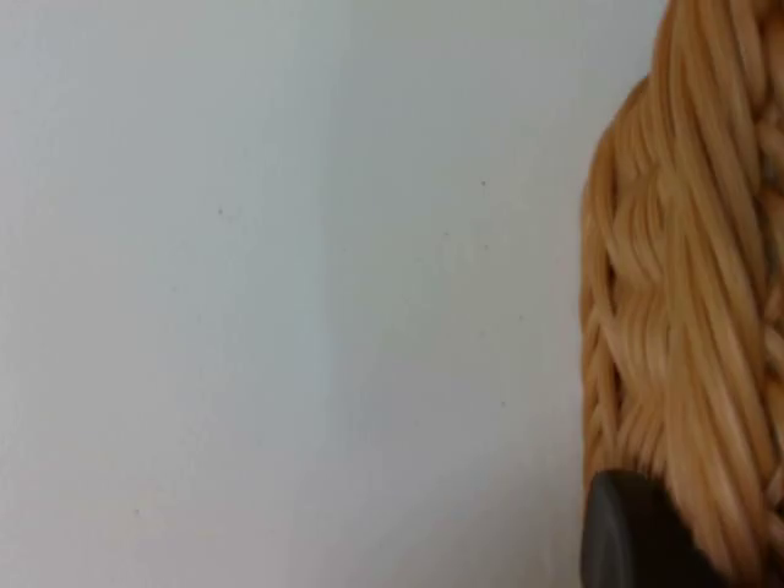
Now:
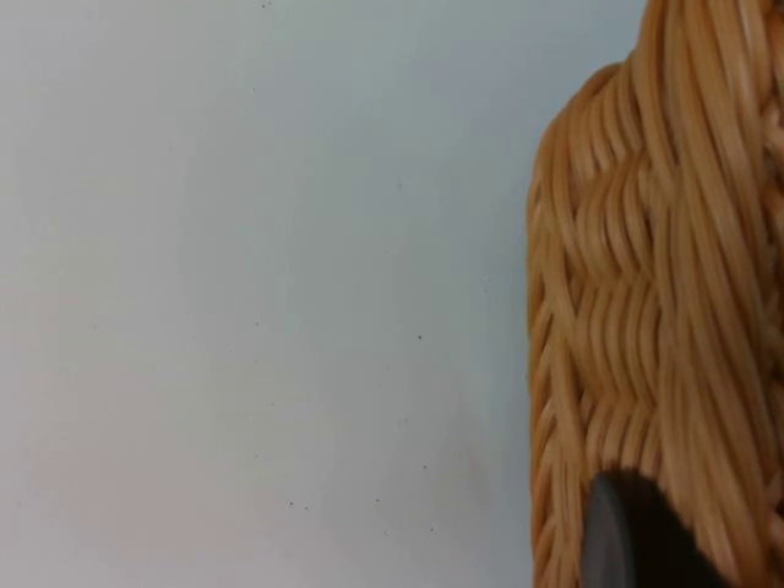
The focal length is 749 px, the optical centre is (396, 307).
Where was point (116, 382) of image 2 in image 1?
[279, 289]
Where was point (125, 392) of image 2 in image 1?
[295, 305]
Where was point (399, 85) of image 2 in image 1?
out of view
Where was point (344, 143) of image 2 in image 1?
out of view
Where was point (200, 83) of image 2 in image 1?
out of view
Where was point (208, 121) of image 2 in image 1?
out of view
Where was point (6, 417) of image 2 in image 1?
[110, 358]
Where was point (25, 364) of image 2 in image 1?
[129, 269]
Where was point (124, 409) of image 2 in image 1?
[296, 333]
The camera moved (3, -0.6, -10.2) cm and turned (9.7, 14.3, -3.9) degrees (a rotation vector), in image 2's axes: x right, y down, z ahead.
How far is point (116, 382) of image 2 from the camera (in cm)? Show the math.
Same point in image 1: (279, 289)
Lens distortion: small
Without the rotation = (279, 289) rotated by (-9.7, -14.3, 3.9) degrees = (70, 405)
Disparity in x = 70 - 116 = -46 px
Pixels from centre = 70 - 396 = -326 px
Depth = (focal length * move right - pixels from centre * move ahead) / disparity = (749 * 3 - (-326) * (-10.2)) / (-46) = (2247 - 3325.2) / (-46) = -1078.2 / (-46) = 23.4 cm
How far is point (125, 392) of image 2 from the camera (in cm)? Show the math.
Same point in image 1: (295, 305)
Lens distortion: small
Without the rotation = (295, 305) rotated by (-9.7, -14.3, 3.9) degrees = (86, 424)
Disparity in x = 86 - 125 = -39 px
Pixels from centre = 86 - 396 = -310 px
Depth = (focal length * move right - pixels from centre * move ahead) / disparity = (749 * 3 - (-310) * (-10.2)) / (-39) = (2247 - 3162) / (-39) = -915 / (-39) = 23.5 cm
